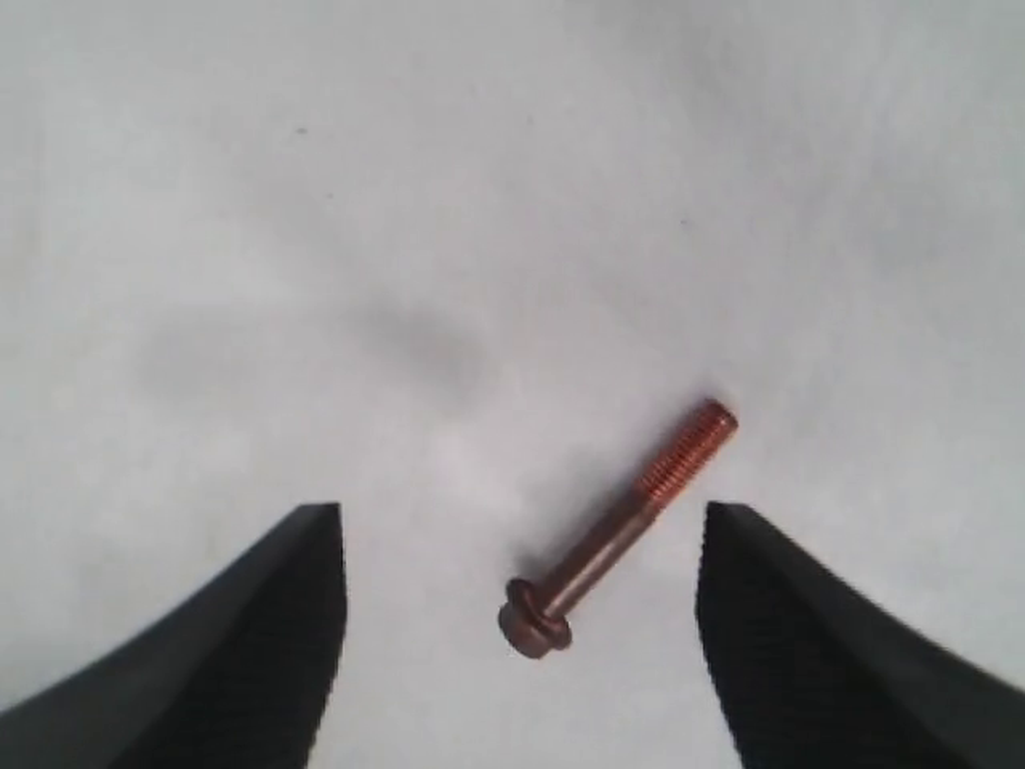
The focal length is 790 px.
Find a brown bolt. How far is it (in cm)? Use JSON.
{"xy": [532, 620], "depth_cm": 18.9}
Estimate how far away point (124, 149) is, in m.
0.195
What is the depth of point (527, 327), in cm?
18.4
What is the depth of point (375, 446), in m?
0.197
